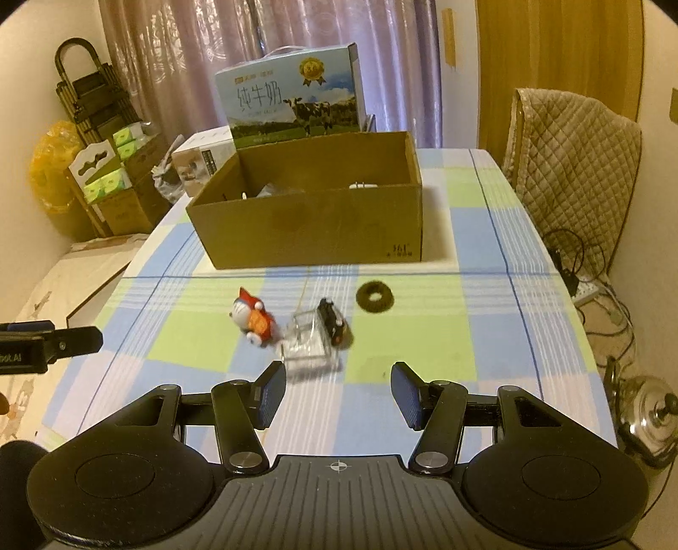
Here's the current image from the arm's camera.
Prompt: Is it the case that pixel (95,197) lies farther from the camera than pixel (542,99)? Return a boolean.
Response: True

Prompt: Could you work out the distance between pixel (90,367) and pixel (95,197) (cm)?
Response: 106.0 cm.

Prompt: Estimate the camera's range to pixel (352,163). In cm, please.
Response: 55.5 cm.

Prompt: Depth to pixel (298,290), please. In cm, please.
Response: 45.3 cm.

Prompt: Pixel (181,108) — depth (cm)?
Response: 147.8 cm.

Prompt: Tell me how far into the scene pixel (407,152) sits, measured from the camera. In cm, please.
Response: 49.1 cm.

Prompt: What's the z-distance of pixel (90,367) from the camera (cm)?
Response: 39.6 cm.

